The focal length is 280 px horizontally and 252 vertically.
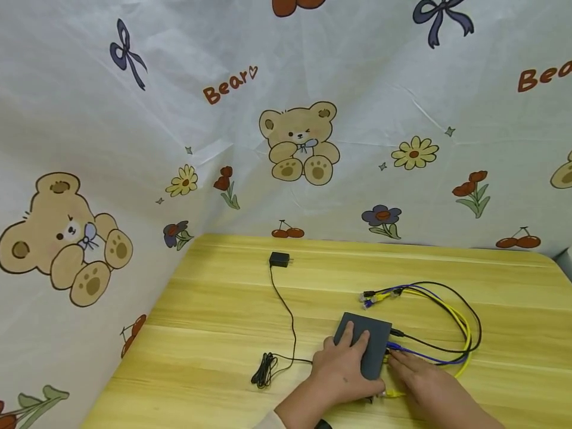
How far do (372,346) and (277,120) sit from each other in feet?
1.712

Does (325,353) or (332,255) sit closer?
(325,353)

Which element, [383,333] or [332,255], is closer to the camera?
[383,333]

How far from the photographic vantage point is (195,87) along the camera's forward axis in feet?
1.811

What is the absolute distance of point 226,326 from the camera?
2.049ft

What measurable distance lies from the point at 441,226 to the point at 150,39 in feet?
2.518

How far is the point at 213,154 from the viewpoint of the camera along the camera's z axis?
2.161 ft

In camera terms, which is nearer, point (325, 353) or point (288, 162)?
point (325, 353)

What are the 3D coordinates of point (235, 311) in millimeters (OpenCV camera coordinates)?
(-116, 250, 653)

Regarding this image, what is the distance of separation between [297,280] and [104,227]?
438 millimetres

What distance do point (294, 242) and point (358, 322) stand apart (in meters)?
0.323

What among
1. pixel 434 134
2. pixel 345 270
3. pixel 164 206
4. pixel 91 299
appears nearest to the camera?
pixel 91 299

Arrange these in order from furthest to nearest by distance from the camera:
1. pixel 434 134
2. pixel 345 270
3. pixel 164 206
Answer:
1. pixel 345 270
2. pixel 164 206
3. pixel 434 134

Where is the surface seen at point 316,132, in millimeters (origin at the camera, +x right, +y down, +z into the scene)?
(66, -196, 603)

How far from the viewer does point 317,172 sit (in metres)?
0.667

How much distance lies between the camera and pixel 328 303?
657 mm

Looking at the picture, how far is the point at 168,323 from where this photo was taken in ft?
2.132

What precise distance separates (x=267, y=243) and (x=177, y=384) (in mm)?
427

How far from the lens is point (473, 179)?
61.0cm

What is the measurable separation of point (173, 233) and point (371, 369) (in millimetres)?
566

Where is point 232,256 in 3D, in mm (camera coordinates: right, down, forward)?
(-152, 132, 796)

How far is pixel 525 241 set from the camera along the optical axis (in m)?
0.718

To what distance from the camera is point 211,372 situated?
557mm
